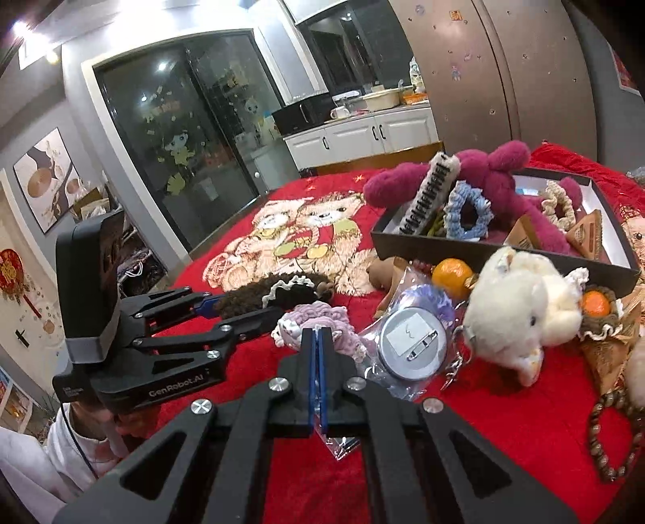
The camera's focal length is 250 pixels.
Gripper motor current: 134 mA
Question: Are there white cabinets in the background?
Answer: Yes, there are white cabinets behind the table.

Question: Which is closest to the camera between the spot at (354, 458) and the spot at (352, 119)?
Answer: spot at (354, 458)

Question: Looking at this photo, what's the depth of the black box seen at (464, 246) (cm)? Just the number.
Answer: 19.7

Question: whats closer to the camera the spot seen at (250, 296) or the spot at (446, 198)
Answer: spot seen at (250, 296)

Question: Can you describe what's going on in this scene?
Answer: A gripper is reaching over a table covered with a bright red cloth printed with cartoon animals. Plush toys, fuzzy hair ties and other small trinkets are spread around, some of them in a dark tray. Behind the table are white cabinets and dark glass doors, and another gripper-like device is visible on the left.

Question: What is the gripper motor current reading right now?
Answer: The gripper motor current is 134 mA.

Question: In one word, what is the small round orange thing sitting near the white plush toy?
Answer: Orange

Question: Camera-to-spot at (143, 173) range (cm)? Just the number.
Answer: 124.5

